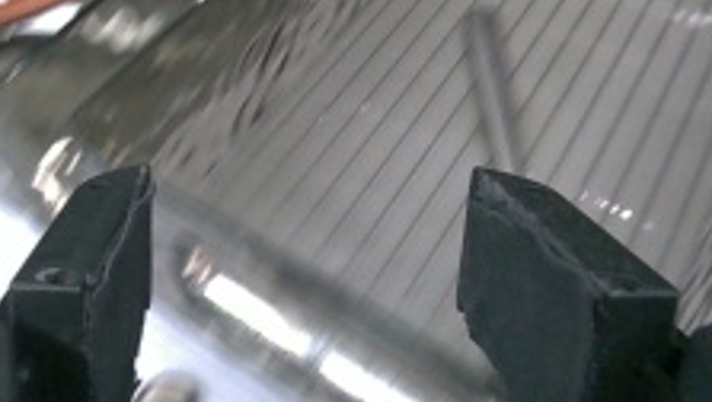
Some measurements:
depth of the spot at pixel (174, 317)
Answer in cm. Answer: ~21.4 cm.
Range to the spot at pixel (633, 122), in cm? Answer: ~27.1 cm.
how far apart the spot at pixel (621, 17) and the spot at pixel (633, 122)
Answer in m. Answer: ~0.059 m.
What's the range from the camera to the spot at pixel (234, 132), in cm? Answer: ~24.8 cm.
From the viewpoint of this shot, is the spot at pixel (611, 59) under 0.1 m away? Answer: No.
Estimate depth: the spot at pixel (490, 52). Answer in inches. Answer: ~11.3 in.
